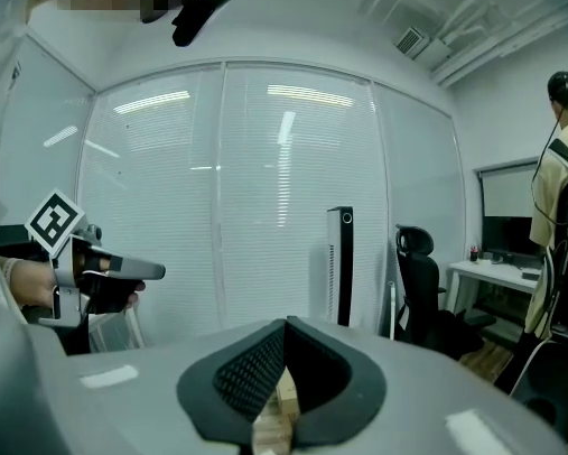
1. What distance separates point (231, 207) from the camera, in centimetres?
It's about 97.2 cm away.
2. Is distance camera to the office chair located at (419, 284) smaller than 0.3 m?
Nope.
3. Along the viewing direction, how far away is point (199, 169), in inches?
It's about 36.9 in away.
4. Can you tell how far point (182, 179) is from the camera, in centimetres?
It's about 92.3 cm away.
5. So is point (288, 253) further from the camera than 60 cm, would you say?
Yep.
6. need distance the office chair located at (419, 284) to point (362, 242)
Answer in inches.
It's about 17.7 in.
